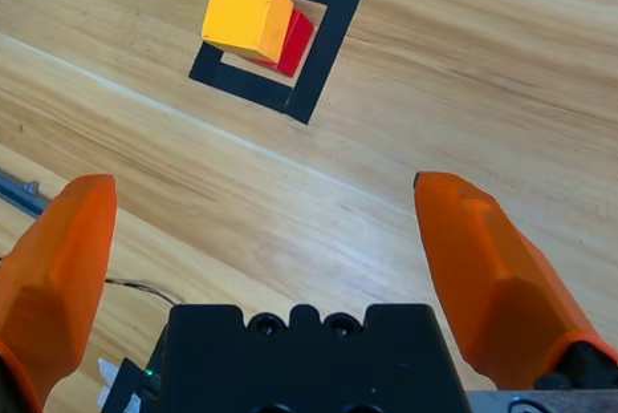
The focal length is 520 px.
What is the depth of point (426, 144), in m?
0.344
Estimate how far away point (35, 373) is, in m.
0.092
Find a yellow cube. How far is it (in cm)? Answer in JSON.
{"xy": [249, 11], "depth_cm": 30.2}
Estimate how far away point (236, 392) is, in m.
0.070
